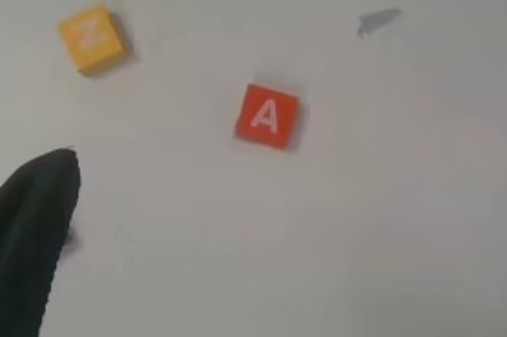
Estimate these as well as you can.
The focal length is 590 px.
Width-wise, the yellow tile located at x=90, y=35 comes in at 0.030 m.
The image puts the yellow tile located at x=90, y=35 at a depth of 0.331 m.
